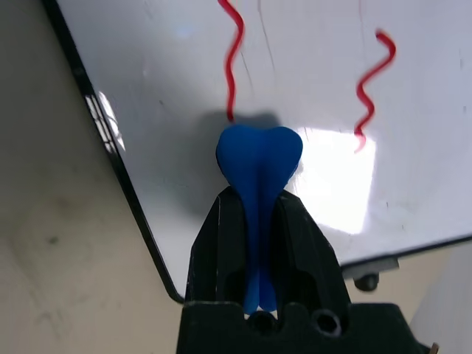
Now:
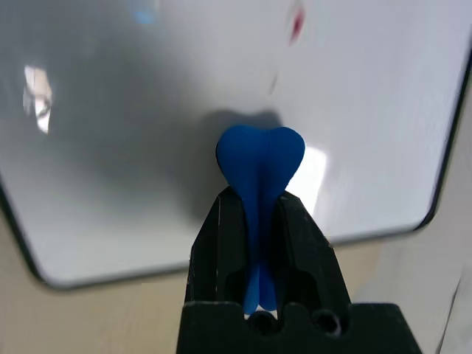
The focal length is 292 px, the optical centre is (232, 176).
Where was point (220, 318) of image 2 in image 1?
on the gripper
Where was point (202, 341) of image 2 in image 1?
on the gripper
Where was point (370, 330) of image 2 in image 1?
on the gripper
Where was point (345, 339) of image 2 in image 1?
on the gripper
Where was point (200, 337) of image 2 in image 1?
on the gripper
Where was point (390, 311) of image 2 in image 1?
on the gripper
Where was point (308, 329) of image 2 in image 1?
on the gripper
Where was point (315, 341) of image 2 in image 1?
on the gripper
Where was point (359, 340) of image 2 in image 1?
on the gripper
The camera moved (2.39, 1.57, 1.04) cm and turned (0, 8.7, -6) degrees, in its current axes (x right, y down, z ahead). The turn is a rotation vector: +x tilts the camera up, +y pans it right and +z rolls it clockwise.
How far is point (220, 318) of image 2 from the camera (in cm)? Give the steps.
Same point in image 1: it moves with the camera, so can't triangulate
Estimated depth ~ 6.2 cm
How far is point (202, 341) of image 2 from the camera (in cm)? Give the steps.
Same point in image 1: it moves with the camera, so can't triangulate
Estimated depth ~ 5.8 cm
